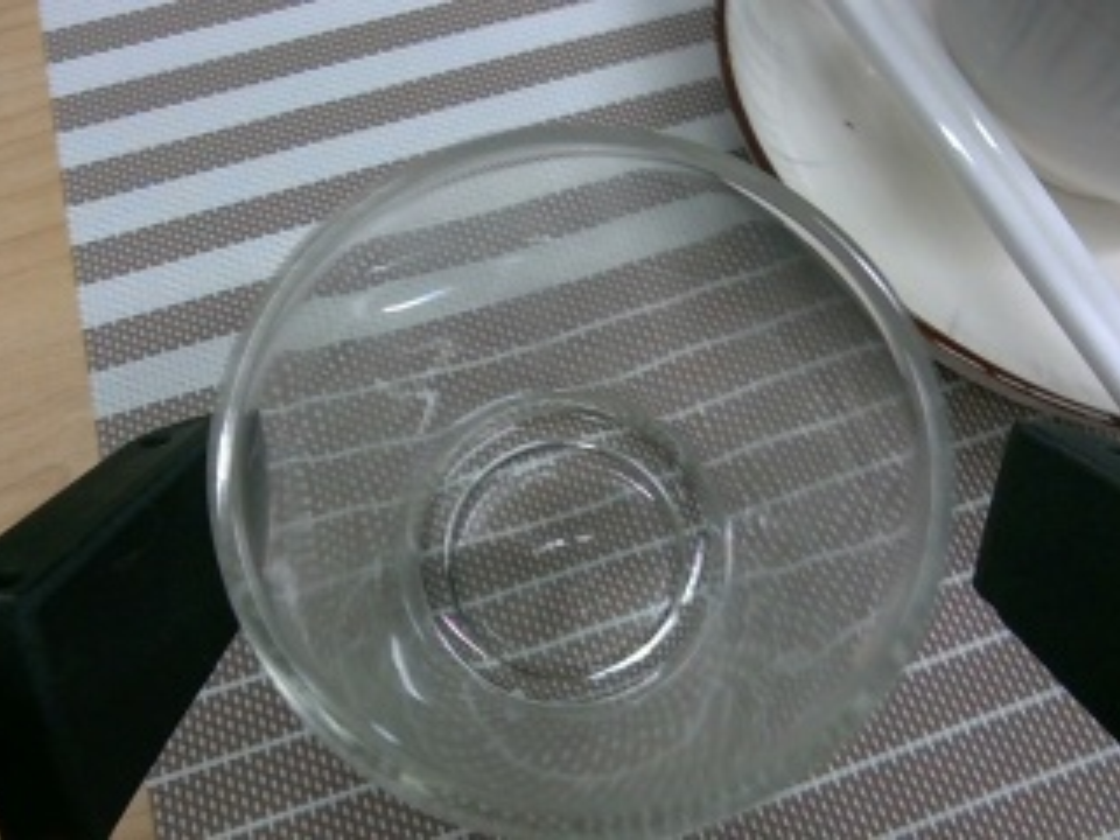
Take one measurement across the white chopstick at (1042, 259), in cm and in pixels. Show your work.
True size ~ 1.1 cm
Endpoints: (1024, 273), (1075, 236)
Apparent size = sqrt((1075 - 1024)**2 + (273 - 236)**2) = 63 px
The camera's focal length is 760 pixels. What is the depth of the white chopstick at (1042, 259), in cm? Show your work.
Depth = focal length * true size / apparent size = 760 * 1.1 / 63 = 13.3 cm
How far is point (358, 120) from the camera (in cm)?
18.8
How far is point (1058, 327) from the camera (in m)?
0.145
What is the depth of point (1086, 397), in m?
0.133
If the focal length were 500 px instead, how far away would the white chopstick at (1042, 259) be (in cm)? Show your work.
Depth = focal length * true size / apparent size = 500 * 1.1 / 63 = 8.7 cm
